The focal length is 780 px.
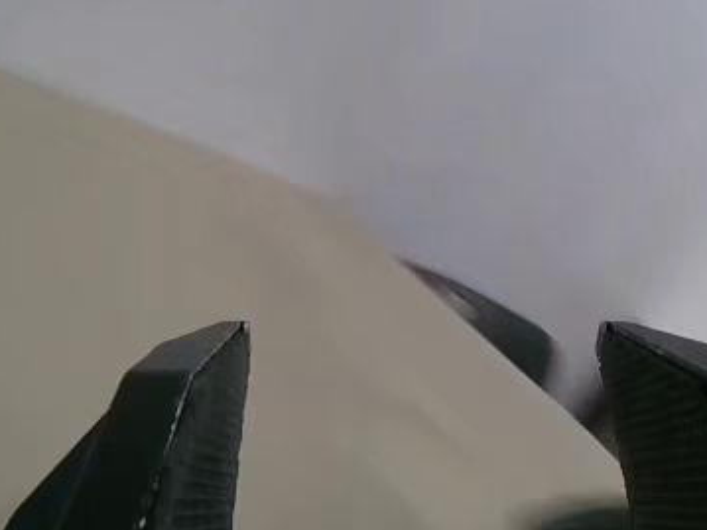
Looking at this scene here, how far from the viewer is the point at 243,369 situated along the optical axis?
104mm

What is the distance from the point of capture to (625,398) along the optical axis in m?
0.10

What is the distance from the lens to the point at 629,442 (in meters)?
0.10

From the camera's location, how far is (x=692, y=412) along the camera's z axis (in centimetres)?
7.8

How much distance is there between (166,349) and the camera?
0.294 ft

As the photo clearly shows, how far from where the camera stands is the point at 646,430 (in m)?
0.09
